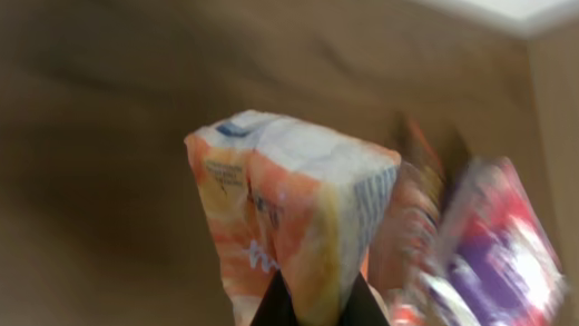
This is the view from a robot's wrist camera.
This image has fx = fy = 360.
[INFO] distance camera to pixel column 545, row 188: 0.462 m
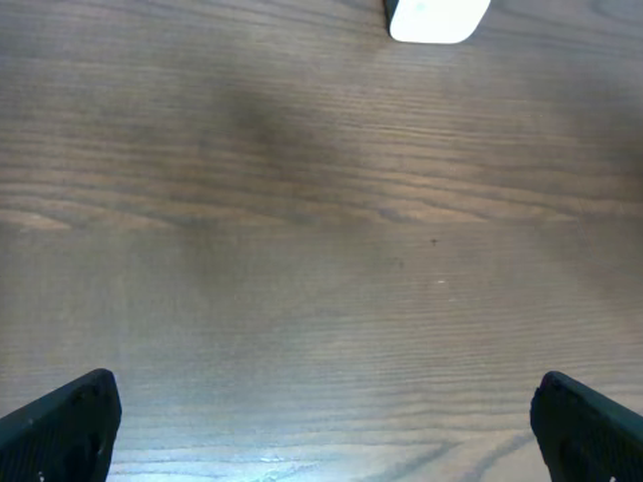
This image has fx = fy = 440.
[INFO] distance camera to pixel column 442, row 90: 0.423 m
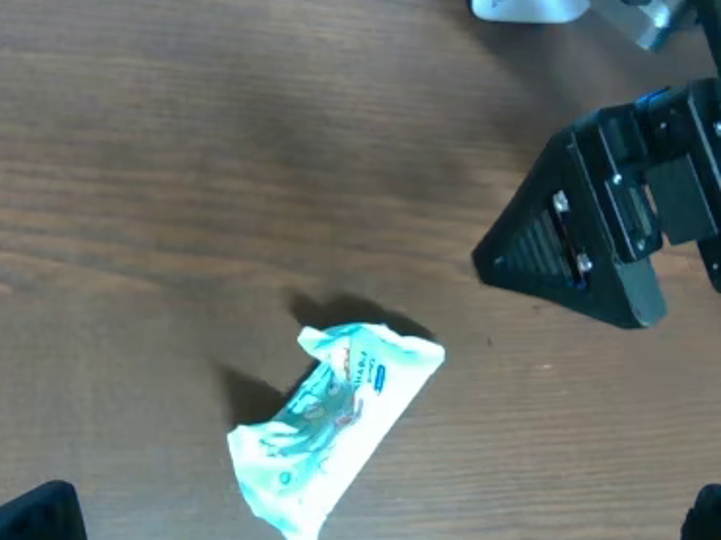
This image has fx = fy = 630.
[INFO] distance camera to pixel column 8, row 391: 0.312 m
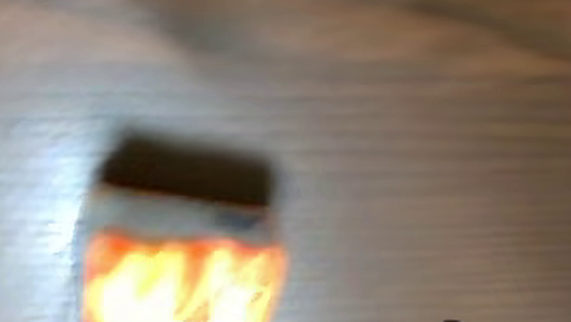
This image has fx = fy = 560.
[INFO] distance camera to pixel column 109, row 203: 0.148 m
